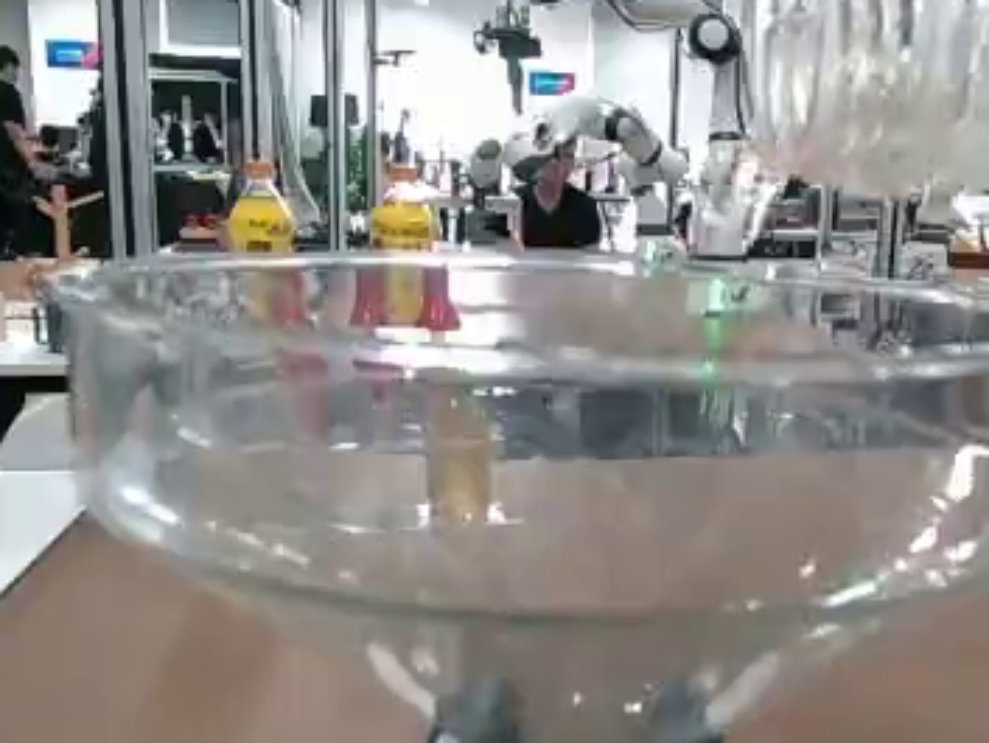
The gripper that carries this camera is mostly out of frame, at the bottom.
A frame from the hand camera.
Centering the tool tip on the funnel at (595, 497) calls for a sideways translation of 0.2 inches right.
